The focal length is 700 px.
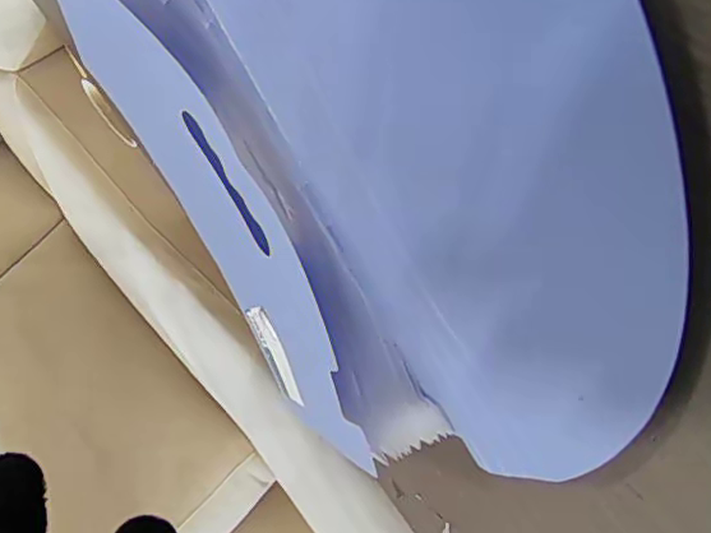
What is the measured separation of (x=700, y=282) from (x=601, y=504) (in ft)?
0.403

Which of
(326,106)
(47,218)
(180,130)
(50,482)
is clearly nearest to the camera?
(326,106)

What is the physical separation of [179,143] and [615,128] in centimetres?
32.3

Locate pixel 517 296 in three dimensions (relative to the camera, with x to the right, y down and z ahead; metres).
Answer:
(0.044, 0.009, 0.223)

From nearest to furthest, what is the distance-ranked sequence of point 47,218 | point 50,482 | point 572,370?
point 572,370 → point 50,482 → point 47,218

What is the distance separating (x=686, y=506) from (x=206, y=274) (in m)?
0.559

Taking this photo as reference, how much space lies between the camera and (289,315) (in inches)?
16.01

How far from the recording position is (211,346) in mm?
662

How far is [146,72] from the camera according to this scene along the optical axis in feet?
1.299

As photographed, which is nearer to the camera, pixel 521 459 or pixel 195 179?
pixel 521 459

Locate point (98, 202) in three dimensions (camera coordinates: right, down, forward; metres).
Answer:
(-0.289, -0.076, 0.761)

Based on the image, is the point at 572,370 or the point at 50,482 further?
the point at 50,482

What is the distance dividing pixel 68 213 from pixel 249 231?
453 millimetres

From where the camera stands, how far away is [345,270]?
0.346 meters

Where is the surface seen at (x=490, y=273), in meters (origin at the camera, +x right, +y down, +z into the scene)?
(0.038, 0.003, 0.228)

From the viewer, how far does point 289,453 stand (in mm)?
585

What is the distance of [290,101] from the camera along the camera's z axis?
28.7 cm

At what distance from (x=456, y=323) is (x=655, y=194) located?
10.6 cm

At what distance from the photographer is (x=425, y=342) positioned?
11.58 inches

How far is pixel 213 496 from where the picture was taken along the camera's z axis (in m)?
0.564

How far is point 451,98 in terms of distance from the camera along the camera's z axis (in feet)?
0.658

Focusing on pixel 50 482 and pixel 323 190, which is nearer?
pixel 323 190

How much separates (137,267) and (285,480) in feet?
0.970
